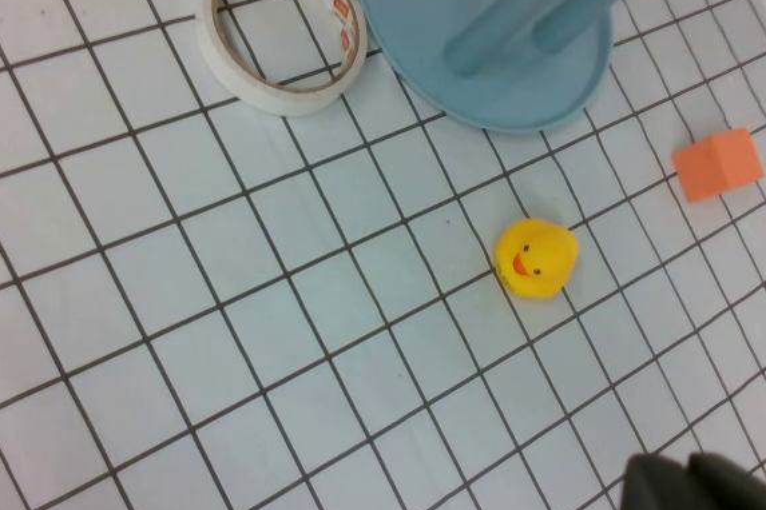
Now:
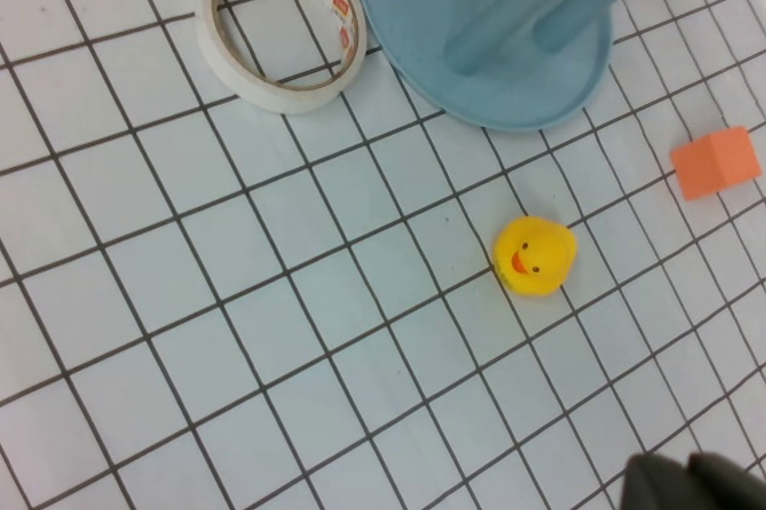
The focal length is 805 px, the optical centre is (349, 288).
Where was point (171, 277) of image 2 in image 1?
[171, 279]
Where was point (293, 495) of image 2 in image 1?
[293, 499]
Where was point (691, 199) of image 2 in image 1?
[694, 201]
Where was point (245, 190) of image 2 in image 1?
[245, 192]
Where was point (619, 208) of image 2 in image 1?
[621, 211]
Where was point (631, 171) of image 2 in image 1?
[633, 173]
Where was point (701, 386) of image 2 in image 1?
[703, 389]
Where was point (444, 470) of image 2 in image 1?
[445, 473]
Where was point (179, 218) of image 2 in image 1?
[179, 220]
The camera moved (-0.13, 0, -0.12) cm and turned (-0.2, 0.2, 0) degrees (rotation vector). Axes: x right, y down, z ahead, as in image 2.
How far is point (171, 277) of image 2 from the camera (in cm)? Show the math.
In image 1: (171, 279)
Lens distortion: small
With the camera's turn undone = (171, 279) rotated by (0.2, -0.2, 0) degrees = (168, 276)
Disparity in x = 168 - 171 = -3 px, too small to triangulate
Depth by eye ~ 39.8 cm
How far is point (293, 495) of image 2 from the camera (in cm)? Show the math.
In image 1: (293, 499)
Lens distortion: small
With the camera's turn undone = (293, 499) rotated by (0.2, -0.2, 0) degrees = (290, 496)
Disparity in x = 290 - 293 = -3 px, too small to triangulate
Depth by eye ~ 40.2 cm
